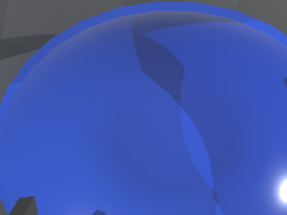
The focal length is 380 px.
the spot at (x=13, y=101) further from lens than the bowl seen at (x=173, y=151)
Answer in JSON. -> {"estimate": false}
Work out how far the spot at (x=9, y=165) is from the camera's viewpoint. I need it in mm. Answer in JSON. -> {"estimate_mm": 169}
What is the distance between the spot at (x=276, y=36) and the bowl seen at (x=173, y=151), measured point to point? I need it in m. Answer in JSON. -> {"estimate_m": 0.085}
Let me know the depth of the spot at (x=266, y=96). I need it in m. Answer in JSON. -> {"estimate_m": 0.171}
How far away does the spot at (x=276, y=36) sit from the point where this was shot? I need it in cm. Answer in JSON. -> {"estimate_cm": 13.1}
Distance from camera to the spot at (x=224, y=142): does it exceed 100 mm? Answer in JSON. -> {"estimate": true}
